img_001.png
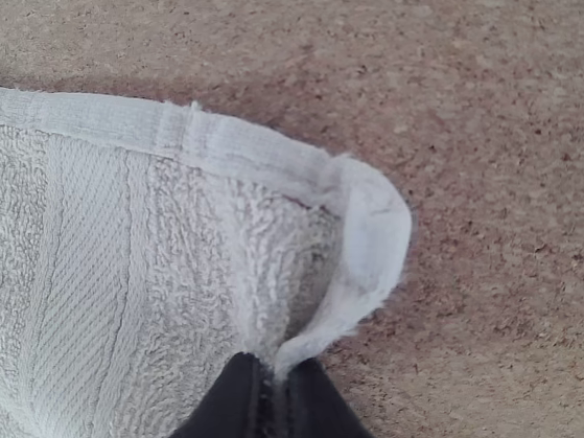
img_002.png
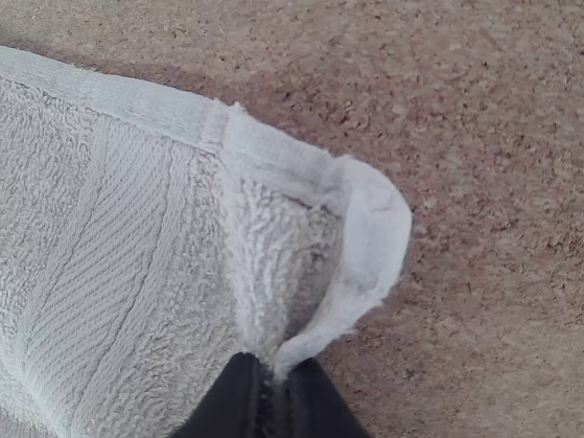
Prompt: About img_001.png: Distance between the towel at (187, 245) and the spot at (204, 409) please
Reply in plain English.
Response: The spot at (204, 409) lies at a distance from the towel at (187, 245) of about 46 mm.

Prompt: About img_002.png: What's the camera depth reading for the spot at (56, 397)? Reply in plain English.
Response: Measured from the camera, the spot at (56, 397) is 126 mm away.

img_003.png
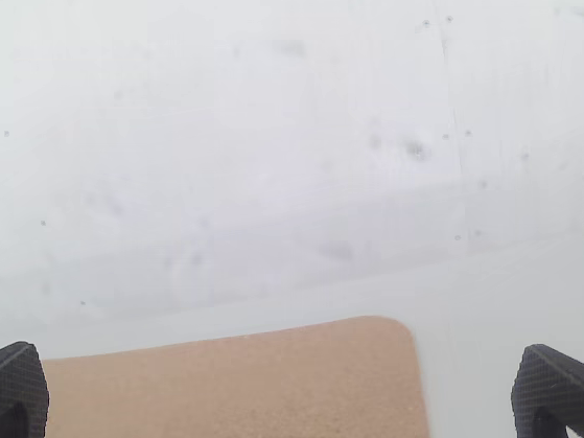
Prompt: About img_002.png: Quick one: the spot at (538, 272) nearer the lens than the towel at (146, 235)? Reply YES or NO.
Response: YES

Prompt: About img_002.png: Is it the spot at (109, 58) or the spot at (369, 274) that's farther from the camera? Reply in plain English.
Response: Of the two, the spot at (109, 58) and the spot at (369, 274), the farther is the spot at (109, 58).

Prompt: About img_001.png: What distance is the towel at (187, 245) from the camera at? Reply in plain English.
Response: The camera sees the towel at (187, 245) at a depth of 110 mm.

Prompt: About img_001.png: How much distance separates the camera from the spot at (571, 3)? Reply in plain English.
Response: The camera sees the spot at (571, 3) at a depth of 76 mm.

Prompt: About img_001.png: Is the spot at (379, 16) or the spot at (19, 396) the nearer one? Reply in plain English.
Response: From the camera's viewpoint, the closer of the spot at (379, 16) and the spot at (19, 396) is the spot at (379, 16).

